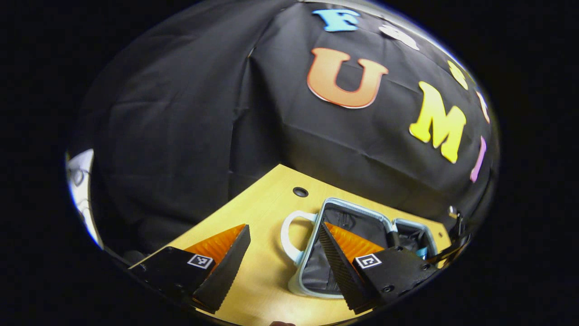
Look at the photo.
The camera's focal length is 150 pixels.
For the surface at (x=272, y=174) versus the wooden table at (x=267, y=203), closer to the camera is the wooden table at (x=267, y=203).
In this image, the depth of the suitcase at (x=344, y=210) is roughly 12 in.
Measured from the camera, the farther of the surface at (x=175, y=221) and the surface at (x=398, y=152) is the surface at (x=175, y=221).
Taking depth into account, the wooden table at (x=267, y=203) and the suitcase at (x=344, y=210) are 7 in apart.
